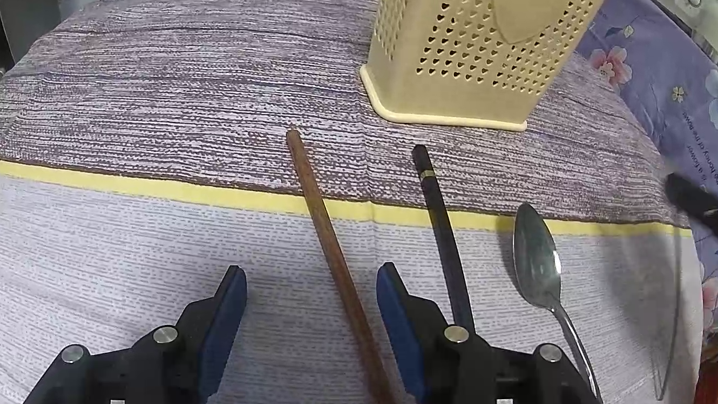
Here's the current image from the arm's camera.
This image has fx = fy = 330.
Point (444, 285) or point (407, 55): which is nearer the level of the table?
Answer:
point (444, 285)
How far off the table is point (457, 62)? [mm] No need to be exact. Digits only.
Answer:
47
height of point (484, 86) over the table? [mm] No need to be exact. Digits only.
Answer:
34
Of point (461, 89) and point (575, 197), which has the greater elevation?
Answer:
point (461, 89)
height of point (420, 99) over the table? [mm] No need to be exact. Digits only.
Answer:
16
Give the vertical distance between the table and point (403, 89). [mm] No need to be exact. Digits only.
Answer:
23
